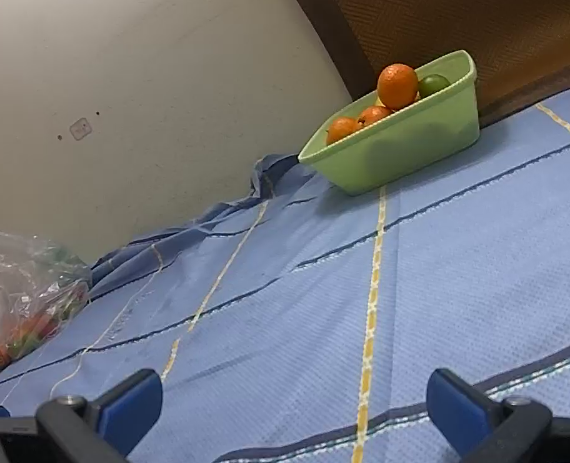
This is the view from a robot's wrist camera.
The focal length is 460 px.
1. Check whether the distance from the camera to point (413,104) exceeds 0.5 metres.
nope
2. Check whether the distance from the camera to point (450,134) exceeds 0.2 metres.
yep
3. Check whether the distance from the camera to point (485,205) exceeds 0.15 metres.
yep
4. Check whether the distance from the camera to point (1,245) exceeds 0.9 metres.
nope
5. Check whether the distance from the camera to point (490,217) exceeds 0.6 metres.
nope
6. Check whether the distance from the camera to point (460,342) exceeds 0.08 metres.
yep
